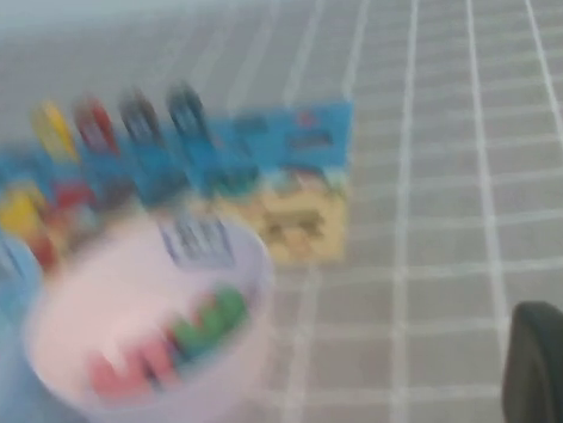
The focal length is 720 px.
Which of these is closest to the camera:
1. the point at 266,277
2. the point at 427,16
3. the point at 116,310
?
the point at 266,277

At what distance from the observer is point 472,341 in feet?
1.052

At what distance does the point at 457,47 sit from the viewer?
55.8 cm

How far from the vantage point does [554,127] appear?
17.29 inches

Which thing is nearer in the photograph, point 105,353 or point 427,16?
point 105,353

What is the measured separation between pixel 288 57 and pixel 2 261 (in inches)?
12.01

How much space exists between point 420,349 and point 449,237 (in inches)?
3.09

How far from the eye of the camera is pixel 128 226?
442 mm

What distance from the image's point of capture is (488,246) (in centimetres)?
36.7

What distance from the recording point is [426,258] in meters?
0.372

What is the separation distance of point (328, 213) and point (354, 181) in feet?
0.130

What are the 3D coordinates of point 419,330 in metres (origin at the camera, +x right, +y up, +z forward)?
(0.064, -0.055, 0.334)

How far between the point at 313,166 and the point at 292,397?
173 mm

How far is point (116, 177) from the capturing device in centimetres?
49.4

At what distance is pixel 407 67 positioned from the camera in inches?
21.69

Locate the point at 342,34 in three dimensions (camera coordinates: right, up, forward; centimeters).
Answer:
(5.3, 15.4, 62.8)

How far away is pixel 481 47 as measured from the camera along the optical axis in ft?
1.801

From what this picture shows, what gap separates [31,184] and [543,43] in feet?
1.257

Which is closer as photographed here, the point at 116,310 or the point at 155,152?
the point at 116,310

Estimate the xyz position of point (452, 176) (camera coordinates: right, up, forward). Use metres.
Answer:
(0.100, 0.021, 0.424)

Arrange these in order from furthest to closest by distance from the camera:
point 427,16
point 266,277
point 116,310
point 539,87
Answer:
point 427,16
point 539,87
point 116,310
point 266,277

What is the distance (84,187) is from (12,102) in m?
0.222
